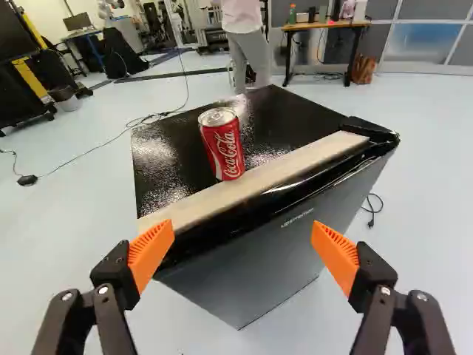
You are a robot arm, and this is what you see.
1. What's the overall length of the red drink can?
113 mm
2. ok so the red drink can and the fridge door, which one is further away from the camera in this shot
the fridge door
3. How much jaw opening does the red drink can require?
53 mm
